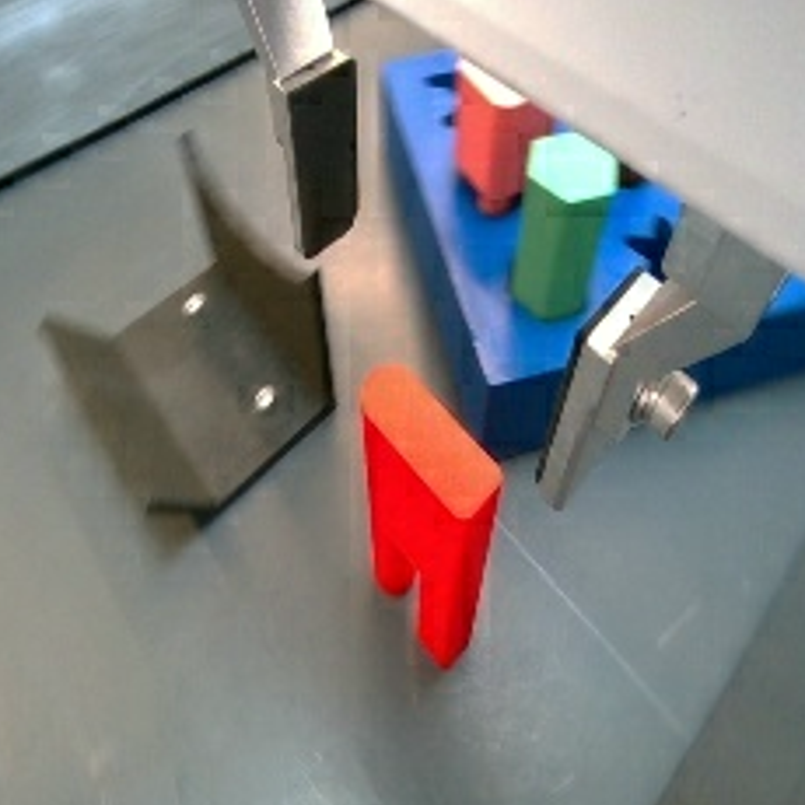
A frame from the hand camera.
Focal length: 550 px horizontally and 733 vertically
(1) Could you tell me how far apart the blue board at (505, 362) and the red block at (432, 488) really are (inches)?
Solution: ~4.2 in
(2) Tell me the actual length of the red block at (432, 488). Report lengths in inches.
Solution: ~3.9 in
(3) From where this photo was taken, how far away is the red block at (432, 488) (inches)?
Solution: ~6.6 in
